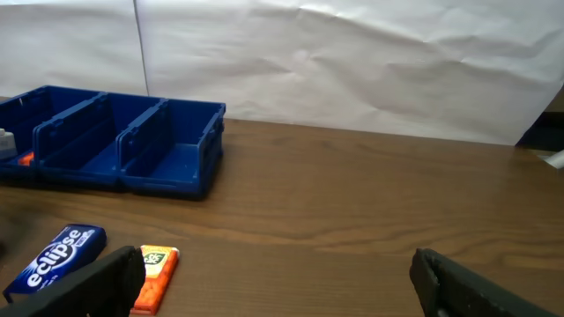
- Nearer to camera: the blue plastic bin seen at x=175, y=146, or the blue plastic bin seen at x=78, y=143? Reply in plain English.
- The nearer to the camera, of the blue plastic bin seen at x=175, y=146 and the blue plastic bin seen at x=78, y=143, is the blue plastic bin seen at x=78, y=143.
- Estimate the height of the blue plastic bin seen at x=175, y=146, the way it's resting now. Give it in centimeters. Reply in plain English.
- As it sits, the blue plastic bin seen at x=175, y=146 is 8.6 cm tall.
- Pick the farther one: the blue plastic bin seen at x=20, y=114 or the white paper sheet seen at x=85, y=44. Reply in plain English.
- Of the blue plastic bin seen at x=20, y=114 and the white paper sheet seen at x=85, y=44, the more distant from the viewpoint is the white paper sheet.
